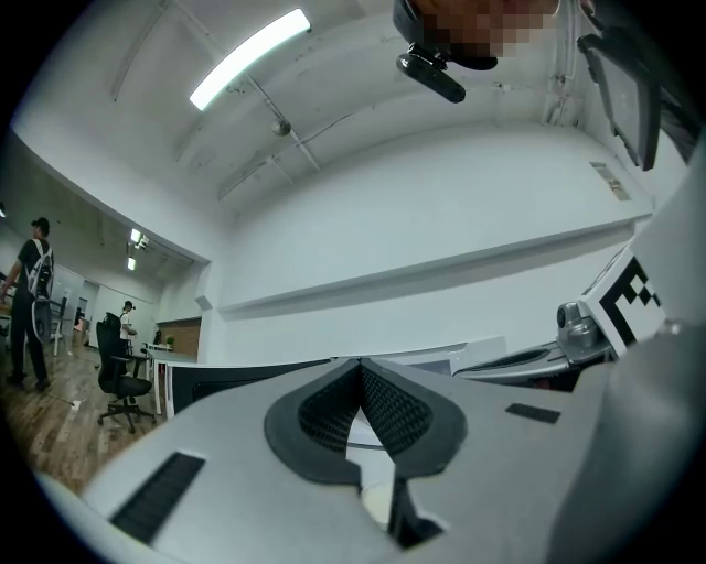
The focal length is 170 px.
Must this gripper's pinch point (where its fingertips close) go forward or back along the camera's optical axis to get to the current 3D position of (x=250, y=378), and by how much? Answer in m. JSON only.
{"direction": "forward", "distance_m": 0.098}

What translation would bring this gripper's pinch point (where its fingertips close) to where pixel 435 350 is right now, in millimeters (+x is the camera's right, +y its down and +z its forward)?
(168, 103, 217)

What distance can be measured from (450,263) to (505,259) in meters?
0.40

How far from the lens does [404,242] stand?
1056mm

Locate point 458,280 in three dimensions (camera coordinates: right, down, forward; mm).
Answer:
(667, 6, 971)

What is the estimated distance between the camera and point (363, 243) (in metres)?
1.17

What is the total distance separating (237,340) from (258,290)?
2.333 feet

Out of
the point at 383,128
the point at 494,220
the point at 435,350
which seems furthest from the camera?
the point at 383,128

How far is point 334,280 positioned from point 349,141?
1.54 meters

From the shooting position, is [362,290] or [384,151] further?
[384,151]

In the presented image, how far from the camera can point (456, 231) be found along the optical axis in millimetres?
942

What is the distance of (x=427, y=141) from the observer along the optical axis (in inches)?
50.58

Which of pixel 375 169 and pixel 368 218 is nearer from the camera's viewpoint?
pixel 368 218

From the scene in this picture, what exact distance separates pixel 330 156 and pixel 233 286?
6.117 feet

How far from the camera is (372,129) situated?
1.38 meters

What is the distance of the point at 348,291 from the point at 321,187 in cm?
114.0

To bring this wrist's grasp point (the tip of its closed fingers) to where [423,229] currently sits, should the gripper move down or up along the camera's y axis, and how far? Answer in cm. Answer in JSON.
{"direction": "up", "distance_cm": 38.4}

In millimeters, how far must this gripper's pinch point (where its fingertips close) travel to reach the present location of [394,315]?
1006

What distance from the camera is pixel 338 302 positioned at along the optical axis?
1.25m

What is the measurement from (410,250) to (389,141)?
1.38 metres

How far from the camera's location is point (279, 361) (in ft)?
4.23

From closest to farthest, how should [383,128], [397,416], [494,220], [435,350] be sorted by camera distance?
[397,416]
[435,350]
[494,220]
[383,128]

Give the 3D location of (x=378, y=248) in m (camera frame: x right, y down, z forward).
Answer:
(0.166, -0.212, 1.112)

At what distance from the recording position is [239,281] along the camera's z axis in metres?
1.64

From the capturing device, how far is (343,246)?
1231 millimetres

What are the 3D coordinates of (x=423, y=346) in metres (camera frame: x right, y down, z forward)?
(0.418, 0.410, 0.934)

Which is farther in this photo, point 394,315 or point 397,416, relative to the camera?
point 394,315
